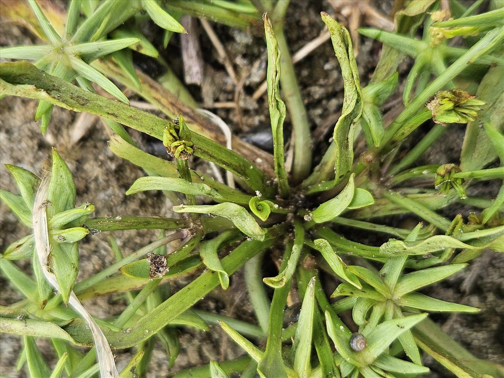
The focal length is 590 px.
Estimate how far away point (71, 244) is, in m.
0.092
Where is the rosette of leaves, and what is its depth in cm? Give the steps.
Location: (395, 295)
Edges: (332, 295), (477, 309)
Span in pixels = √((477 - 332)² + (309 - 295)²) = 146 px
Physical span ≈ 2.3 cm
Distance from the camera = focal length · physical span / span in pixels = 590 · 2.3 / 146 = 9.3 cm
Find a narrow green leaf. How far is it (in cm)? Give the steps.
Location: (275, 105)
Edges: (266, 14), (282, 196)
Span in pixels = √((282 - 266)² + (196 - 14)²) = 183 px
Physical span ≈ 3.1 cm
Distance from the camera = focal length · physical span / span in pixels = 590 · 3.1 / 183 = 10.0 cm
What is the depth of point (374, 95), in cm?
10.0
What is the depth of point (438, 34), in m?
0.101
